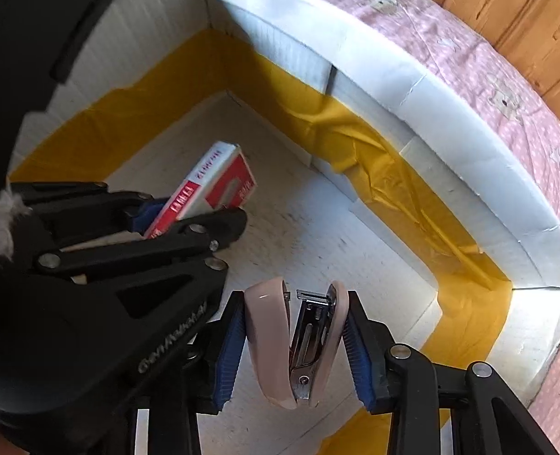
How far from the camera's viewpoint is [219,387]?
6.5cm

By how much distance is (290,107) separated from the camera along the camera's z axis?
5.62 inches

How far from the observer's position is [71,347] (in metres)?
0.039

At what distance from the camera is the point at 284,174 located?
18.6cm

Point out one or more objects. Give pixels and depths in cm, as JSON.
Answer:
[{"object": "pink patterned bedspread", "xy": [495, 89], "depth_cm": 20.9}, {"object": "pink stapler", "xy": [264, 337], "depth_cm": 10.0}]

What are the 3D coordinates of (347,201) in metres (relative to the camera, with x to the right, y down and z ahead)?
(0.045, -0.017, 0.183)

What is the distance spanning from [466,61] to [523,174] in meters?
0.260

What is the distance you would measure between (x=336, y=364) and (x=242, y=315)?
0.095 meters

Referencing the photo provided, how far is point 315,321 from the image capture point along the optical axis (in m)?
0.102

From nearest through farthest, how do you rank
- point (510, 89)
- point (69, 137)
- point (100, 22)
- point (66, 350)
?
point (66, 350)
point (100, 22)
point (69, 137)
point (510, 89)

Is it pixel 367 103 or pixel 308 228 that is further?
pixel 308 228

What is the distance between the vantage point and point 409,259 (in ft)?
0.549

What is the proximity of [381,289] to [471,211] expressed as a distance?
94 mm

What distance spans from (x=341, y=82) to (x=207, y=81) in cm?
11.2

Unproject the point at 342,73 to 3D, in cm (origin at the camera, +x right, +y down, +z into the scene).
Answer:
(2.3, -5.8, 9.3)

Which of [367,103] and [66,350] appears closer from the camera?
[66,350]

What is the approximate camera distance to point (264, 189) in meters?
0.185

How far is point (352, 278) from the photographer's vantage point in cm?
17.3
